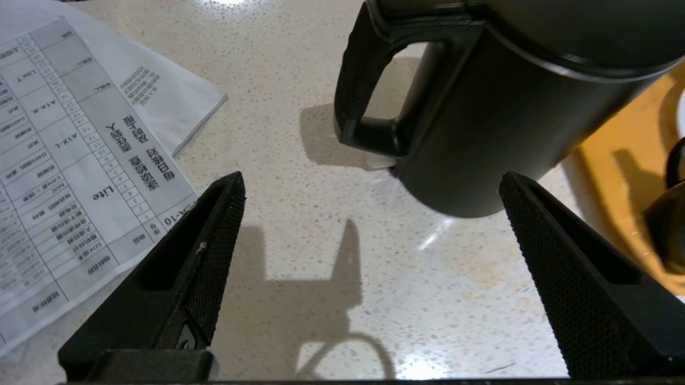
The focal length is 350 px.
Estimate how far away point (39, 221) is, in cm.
28.5
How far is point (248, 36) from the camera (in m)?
0.374
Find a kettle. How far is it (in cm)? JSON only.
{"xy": [536, 64], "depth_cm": 15.2}
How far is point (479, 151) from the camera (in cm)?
22.0
